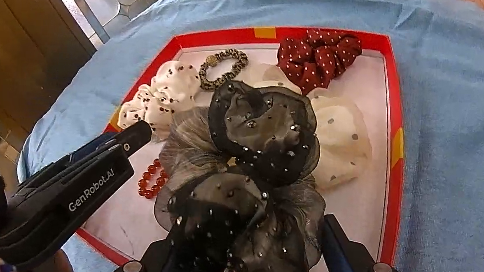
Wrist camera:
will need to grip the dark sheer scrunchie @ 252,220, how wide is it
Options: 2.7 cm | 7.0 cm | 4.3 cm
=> 7.0 cm
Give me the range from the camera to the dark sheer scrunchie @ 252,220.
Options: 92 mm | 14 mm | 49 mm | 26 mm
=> 92 mm
